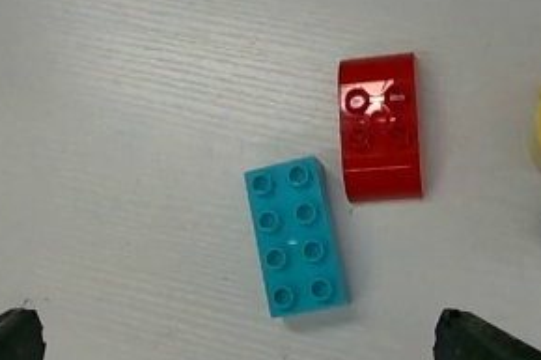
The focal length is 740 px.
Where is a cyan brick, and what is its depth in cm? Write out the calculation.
Pixel: (297, 239)
Edges: (282, 162), (311, 312)
Apparent size = √((311 − 282)² + (312 − 162)²) = 153 px
Real size ≈ 6.3 cm
Depth = focal length × real size / apparent size = 740 × 6.3 / 153 = 30.5 cm
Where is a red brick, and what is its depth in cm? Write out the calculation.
Pixel: (381, 125)
Edges: (376, 56), (383, 200)
Apparent size = √((383 − 376)² + (200 − 56)²) = 144 px
Real size ≈ 6.0 cm
Depth = focal length × real size / apparent size = 740 × 6.0 / 144 = 30.8 cm
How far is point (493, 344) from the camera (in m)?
0.118
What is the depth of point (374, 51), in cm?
32.1
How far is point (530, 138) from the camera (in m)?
0.298
